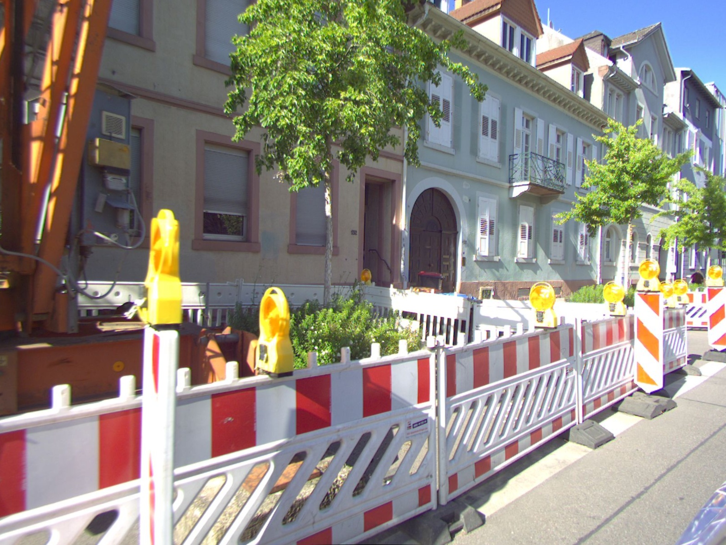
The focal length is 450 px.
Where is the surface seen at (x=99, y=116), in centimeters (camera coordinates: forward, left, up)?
(302, 176, 100)

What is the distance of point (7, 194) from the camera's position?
9.36 ft

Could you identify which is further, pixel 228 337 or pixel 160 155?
pixel 160 155

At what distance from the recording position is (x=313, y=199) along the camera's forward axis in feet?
36.7

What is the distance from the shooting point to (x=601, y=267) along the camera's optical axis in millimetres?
22425

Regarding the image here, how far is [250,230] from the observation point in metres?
9.94

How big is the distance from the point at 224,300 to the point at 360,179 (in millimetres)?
6162

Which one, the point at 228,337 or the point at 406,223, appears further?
the point at 406,223

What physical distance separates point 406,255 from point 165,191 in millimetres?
6846

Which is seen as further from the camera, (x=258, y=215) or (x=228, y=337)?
(x=258, y=215)

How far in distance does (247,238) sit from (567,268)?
15433 millimetres

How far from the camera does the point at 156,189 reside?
859cm

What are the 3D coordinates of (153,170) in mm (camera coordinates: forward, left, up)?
(8538, 3958, 1858)

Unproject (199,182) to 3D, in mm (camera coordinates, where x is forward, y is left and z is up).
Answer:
(9137, 3295, 1745)

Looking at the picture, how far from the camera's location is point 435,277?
1298 cm

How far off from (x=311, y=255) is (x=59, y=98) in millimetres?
8391

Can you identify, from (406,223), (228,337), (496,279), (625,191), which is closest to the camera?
(228,337)

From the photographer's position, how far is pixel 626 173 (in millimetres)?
14098

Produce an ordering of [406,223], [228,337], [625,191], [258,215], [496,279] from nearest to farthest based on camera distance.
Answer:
1. [228,337]
2. [258,215]
3. [406,223]
4. [625,191]
5. [496,279]

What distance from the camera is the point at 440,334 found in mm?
7339

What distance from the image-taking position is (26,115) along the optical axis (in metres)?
2.78

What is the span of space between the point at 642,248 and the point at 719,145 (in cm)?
2192

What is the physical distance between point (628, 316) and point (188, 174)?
794cm
